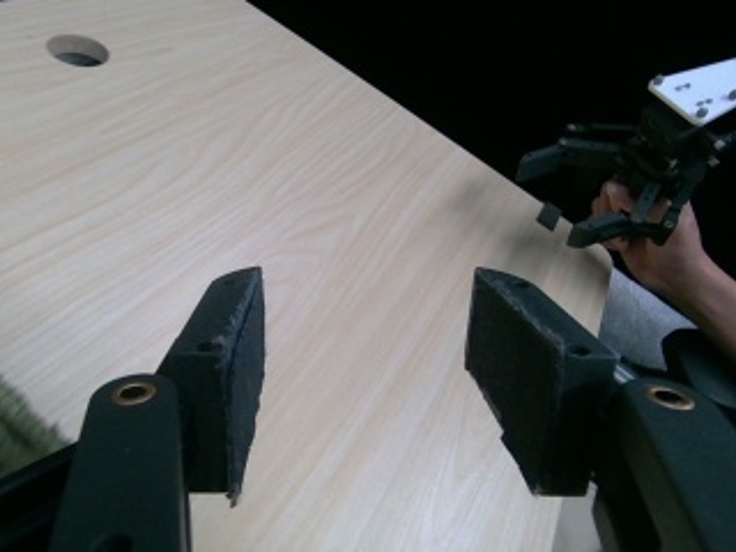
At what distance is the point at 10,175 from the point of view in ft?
1.029

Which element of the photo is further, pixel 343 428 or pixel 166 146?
pixel 166 146

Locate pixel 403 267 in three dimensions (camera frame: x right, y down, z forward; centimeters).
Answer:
(2.8, -0.7, 41.6)

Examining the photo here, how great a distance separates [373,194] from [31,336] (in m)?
0.299

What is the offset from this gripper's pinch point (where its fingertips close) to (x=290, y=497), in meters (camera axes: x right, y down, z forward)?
(-0.041, 0.112, 0.151)

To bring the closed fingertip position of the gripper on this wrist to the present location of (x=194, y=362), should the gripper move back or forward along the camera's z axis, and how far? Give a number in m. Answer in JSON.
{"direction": "back", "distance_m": 0.043}

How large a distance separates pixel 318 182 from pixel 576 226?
21.2cm

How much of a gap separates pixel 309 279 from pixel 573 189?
0.324m

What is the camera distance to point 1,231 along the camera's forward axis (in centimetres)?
28.7

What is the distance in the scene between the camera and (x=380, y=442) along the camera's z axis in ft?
1.012

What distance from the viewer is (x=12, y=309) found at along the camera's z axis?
0.262m

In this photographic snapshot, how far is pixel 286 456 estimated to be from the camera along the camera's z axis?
27.8cm

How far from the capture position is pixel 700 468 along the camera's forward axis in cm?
5.7

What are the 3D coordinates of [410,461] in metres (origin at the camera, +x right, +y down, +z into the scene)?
(0.026, 0.114, 0.310)

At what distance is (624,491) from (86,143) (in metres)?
0.402

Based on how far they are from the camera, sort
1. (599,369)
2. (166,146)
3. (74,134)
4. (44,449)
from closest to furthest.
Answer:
1. (599,369)
2. (44,449)
3. (74,134)
4. (166,146)

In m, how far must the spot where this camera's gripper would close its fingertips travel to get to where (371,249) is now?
0.302

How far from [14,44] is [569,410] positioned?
1.651 ft

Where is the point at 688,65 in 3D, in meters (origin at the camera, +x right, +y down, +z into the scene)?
(0.351, -0.231, 0.578)

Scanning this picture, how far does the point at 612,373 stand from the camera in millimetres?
75

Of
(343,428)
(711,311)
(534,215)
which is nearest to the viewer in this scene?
(343,428)

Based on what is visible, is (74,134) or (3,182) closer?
(3,182)

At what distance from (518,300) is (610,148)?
419 mm

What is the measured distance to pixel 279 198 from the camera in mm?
408

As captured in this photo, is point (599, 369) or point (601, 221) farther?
point (601, 221)

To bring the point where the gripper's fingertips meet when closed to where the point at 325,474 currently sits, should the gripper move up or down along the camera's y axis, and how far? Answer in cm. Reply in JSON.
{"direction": "down", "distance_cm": 10.5}

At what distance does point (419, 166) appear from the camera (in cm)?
52.2
